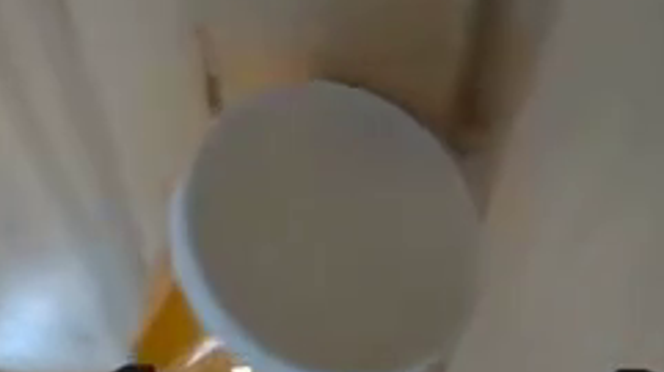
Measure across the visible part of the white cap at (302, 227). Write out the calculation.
Real span ≈ 4.0 cm
Edges: (191, 169), (467, 313)
Span in the image = √((467 - 191)² + (313 - 169)²) = 311 px
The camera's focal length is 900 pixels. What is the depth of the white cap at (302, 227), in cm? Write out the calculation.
Distance from the camera = focal length · real span / span in the image = 900 · 4.0 / 311 = 11.6 cm
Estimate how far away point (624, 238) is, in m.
0.144
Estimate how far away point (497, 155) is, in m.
0.136
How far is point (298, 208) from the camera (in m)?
0.115
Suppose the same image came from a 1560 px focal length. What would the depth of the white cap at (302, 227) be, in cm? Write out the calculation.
Distance from the camera = focal length · real span / span in the image = 1560 · 4.0 / 311 = 20.1 cm
